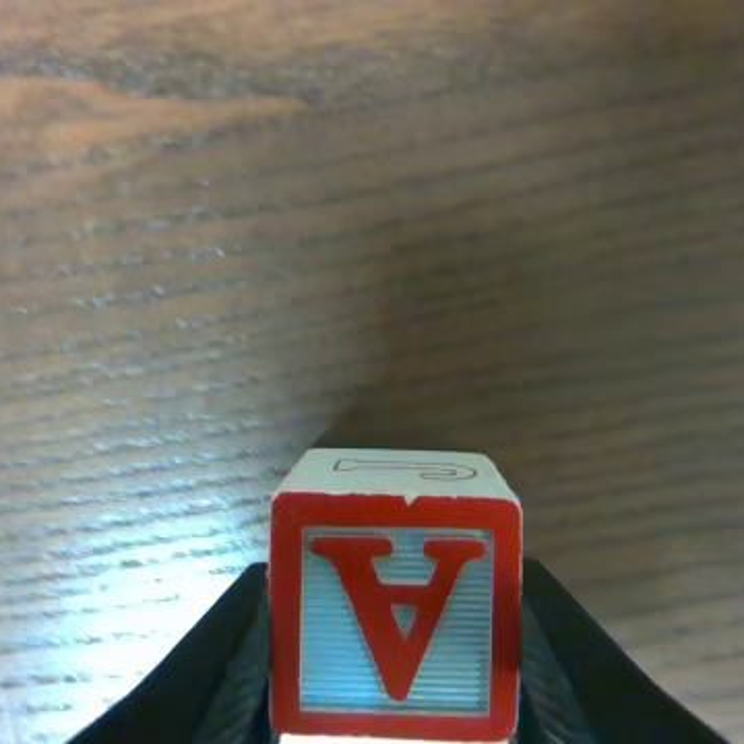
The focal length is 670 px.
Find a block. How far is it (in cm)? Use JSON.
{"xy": [397, 536], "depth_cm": 7.8}
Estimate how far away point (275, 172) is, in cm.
10.8
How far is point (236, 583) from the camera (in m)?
0.09
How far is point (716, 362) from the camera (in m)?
0.11
